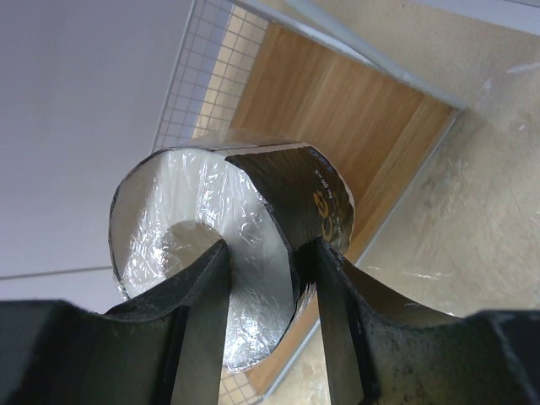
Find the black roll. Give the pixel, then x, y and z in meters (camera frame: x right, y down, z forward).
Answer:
(254, 194), at (-0.008, -0.005, 0.121)

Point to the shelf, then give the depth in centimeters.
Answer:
(337, 126), 24.4 centimeters

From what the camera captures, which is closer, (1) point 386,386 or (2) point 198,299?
(1) point 386,386

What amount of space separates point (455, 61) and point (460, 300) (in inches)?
5.64

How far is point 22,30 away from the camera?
27.9 centimetres

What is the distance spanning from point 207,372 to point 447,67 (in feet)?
0.687

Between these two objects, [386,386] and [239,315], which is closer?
[386,386]

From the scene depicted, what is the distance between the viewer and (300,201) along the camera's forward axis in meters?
0.140

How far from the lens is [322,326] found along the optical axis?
12.5 centimetres

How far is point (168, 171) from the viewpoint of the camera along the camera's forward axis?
0.447 feet

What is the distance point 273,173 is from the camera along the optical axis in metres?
0.135

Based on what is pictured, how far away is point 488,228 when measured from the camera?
0.185m

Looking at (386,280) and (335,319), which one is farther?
(386,280)

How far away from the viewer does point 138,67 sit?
342 mm

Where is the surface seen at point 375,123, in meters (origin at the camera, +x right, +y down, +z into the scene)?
(0.067, -0.056, 0.222)

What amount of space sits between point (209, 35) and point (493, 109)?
0.286 meters

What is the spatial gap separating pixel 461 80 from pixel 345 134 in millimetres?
78

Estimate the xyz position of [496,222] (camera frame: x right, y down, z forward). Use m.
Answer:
(0.122, 0.008, 0.183)

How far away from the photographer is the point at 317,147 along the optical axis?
25.9 cm
